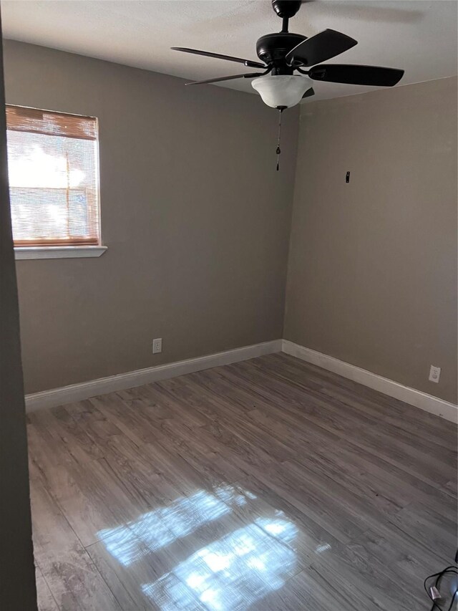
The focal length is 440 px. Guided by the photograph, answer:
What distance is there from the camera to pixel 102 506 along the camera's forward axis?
216cm

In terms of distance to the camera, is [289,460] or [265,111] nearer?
[289,460]

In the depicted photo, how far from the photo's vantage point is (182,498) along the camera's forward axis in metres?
2.24

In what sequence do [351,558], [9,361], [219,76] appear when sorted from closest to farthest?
[9,361]
[351,558]
[219,76]

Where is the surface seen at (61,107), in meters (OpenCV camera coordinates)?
(-1.05, -1.24, 2.77)

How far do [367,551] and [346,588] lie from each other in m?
0.25

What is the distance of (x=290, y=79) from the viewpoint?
1.83 meters

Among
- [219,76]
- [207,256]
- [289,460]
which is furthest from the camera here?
[207,256]

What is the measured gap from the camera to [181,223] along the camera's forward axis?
3479 millimetres

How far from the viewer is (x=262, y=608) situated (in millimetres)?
1657

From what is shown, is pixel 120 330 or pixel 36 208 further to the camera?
pixel 120 330

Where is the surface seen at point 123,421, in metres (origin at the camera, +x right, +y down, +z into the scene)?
(-0.71, 0.78, 2.96)

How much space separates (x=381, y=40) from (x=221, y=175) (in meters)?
1.61

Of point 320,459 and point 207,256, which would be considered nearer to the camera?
point 320,459

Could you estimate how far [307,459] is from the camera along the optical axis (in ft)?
8.63

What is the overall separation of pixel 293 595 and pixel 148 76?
3.15m

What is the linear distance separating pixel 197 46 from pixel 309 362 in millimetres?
2785

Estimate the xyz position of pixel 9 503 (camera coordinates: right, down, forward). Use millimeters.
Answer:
(-320, 288, 644)

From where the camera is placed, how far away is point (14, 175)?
2.68 meters

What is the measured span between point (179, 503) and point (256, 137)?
2.90 meters

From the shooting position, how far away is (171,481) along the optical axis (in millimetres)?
2375

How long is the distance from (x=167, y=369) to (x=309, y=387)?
1185mm

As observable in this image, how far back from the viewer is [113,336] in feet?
10.9
